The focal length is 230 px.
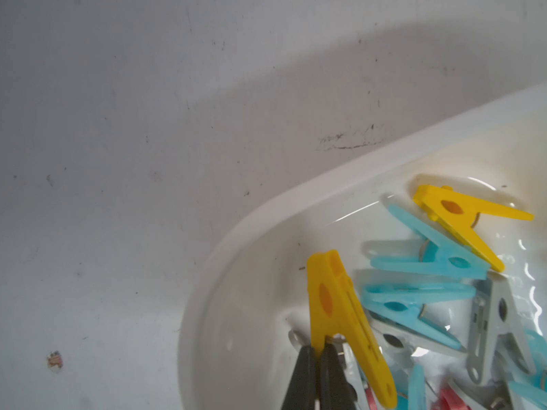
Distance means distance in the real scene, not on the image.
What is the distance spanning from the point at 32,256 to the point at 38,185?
36mm

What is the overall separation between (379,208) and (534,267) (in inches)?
3.29

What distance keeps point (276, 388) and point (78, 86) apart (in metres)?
0.174

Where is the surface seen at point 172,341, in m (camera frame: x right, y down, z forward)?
(-0.055, 0.071, 0.131)

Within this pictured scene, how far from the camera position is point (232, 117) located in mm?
119

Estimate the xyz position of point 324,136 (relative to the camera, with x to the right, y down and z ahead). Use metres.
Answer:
(0.026, -0.032, 0.115)

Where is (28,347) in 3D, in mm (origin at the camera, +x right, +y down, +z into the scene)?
(-135, 74, 139)

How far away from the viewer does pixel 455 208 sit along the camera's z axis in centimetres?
10.4

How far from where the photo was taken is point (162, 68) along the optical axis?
0.397ft

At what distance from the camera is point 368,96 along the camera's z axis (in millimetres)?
112

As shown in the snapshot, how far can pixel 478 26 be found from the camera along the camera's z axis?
0.343 feet

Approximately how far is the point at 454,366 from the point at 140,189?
0.187m

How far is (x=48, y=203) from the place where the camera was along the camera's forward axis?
0.132m

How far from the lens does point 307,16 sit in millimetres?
112

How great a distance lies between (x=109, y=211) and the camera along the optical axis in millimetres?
129

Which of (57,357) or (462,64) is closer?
(462,64)

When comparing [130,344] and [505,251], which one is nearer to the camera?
[505,251]

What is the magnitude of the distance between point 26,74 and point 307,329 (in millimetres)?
186

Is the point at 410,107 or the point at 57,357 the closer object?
the point at 410,107

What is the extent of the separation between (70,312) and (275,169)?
0.134m

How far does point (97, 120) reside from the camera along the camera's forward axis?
0.126 meters
